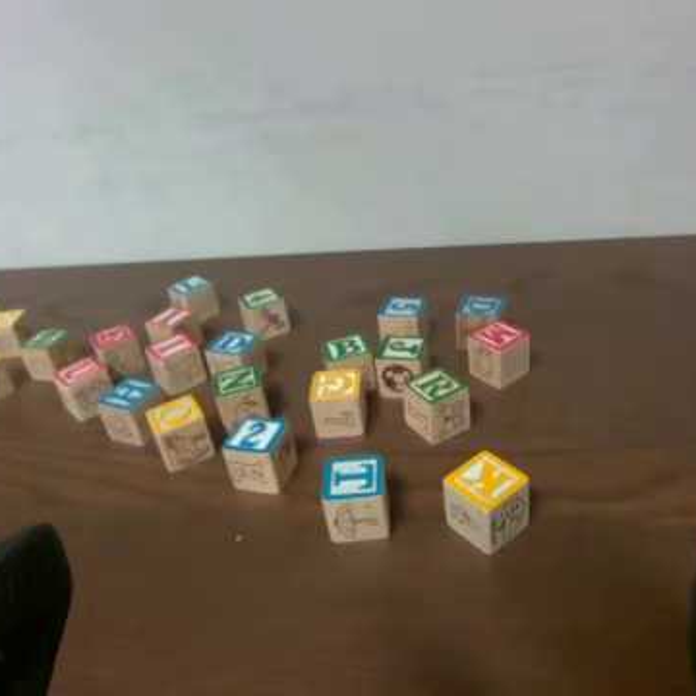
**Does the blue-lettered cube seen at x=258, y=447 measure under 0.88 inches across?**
no

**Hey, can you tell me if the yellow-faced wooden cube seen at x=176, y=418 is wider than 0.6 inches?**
yes

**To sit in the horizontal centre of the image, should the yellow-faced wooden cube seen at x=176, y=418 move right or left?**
right

